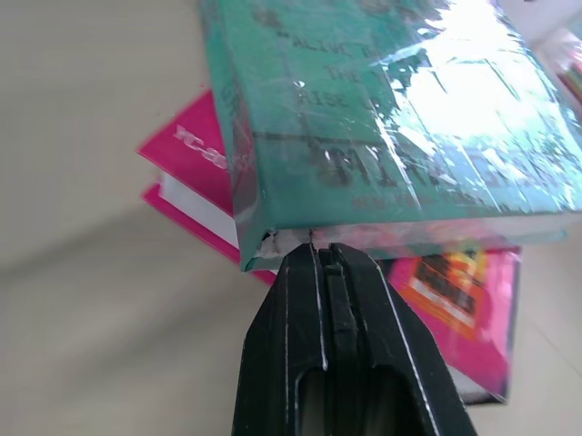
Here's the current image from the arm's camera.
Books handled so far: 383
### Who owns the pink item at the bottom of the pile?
Can't tell from the photo.

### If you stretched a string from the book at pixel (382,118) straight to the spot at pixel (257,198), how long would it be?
5.8cm

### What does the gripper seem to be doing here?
It seems to be picking up or placing a book on a stack.

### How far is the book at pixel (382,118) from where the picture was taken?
12.5cm

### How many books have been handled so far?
383 books

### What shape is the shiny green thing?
It is a thick rectangular block.

